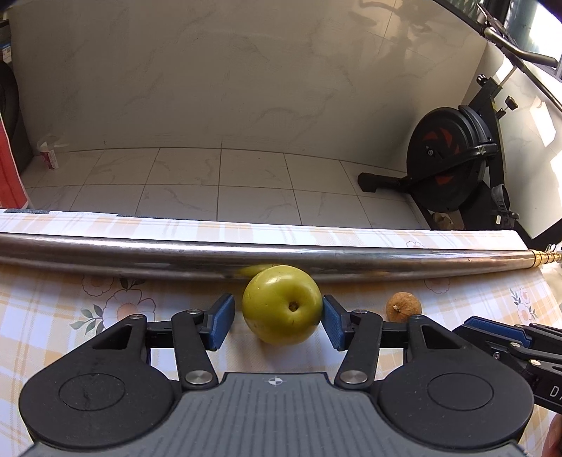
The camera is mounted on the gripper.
Camera-to-black exercise bike at 453,169 range in cm? Reply in plain English.
Answer:
85.1 cm from the camera.
How far is the spot at 147,144 away from the spot at 302,17 in cm? Reply in plain English.
Answer:
The distance is about 87.7 cm.
The steel pipe at 141,251 or the yellow-green apple at 283,304, farther from camera? Reply in plain English.
Answer:
Farther: the steel pipe
